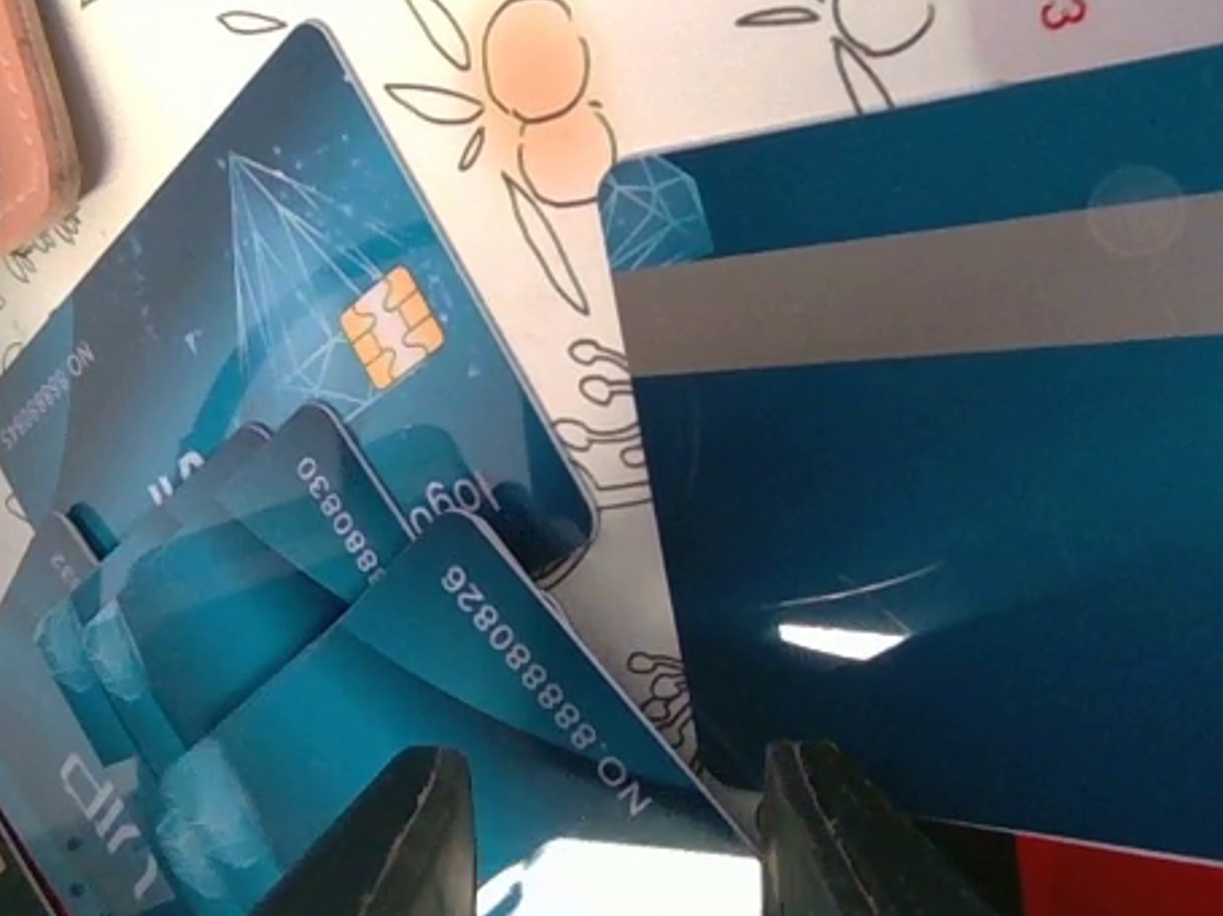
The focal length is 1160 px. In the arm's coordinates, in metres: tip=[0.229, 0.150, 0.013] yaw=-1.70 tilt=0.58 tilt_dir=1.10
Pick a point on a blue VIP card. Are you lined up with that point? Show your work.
Blue VIP card: pixel (276, 297)
Spot straight below the gripper: (662, 780)
Error right in the picture ≈ -0.046 m
Error up in the picture ≈ 0.037 m
Picture right, in the arm's axes = (cos(yaw), sin(yaw)) = (cos(-1.70), sin(-1.70)) = (-0.129, -0.992)
Picture up, in the arm's axes = (-sin(yaw), cos(yaw)) = (0.992, -0.129)
Move = error right × picture right + error up × picture up = -0.046 × (-0.129, -0.992) + 0.037 × (0.992, -0.129) = (0.043, 0.041) m
New position = tip + move = (0.229, 0.150) + (0.043, 0.041) = (0.272, 0.191) m
Distance to move = √(0.043² + 0.041²) = 0.059 m
Lined up (within 0.02 m)? 0.059 ≥ 0.02, so no
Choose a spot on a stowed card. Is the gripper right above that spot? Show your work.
Stowed card: pixel (618, 868)
Spot straight below the gripper: (662, 780)
Error right in the picture ≈ -0.005 m
Error up in the picture ≈ -0.011 m
Picture right, in the arm's axes = (cos(yaw), sin(yaw)) = (cos(-1.70), sin(-1.70)) = (-0.129, -0.992)
Picture up, in the arm's axes = (-sin(yaw), cos(yaw)) = (0.992, -0.129)
Move = error right × picture right + error up × picture up = -0.005 × (-0.129, -0.992) + (-0.011) × (0.992, -0.129) = (-0.010, 0.006) m
New position = tip + move = (0.229, 0.150) + (-0.010, 0.006) = (0.219, 0.156) m
Distance to move = √((-0.010)² + 0.006²) = 0.012 m
Lined up (within 0.02 m)? 0.012 < 0.02, so yes
